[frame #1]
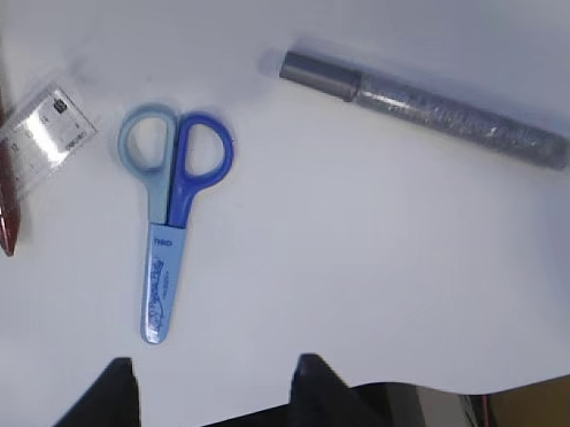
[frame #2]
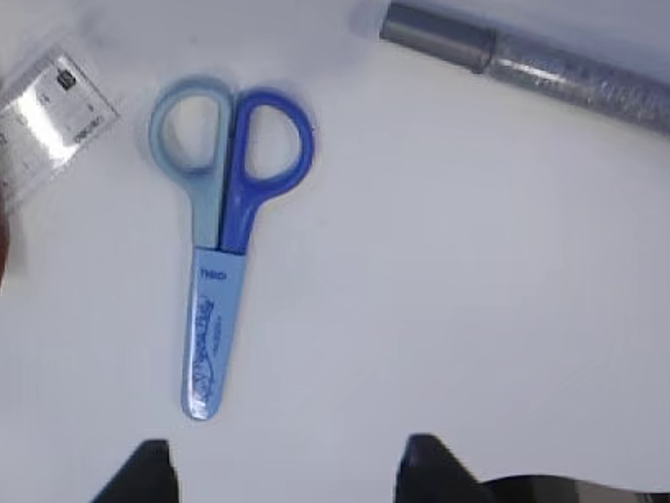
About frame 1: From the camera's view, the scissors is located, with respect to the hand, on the left.
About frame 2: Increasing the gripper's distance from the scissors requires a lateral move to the right.
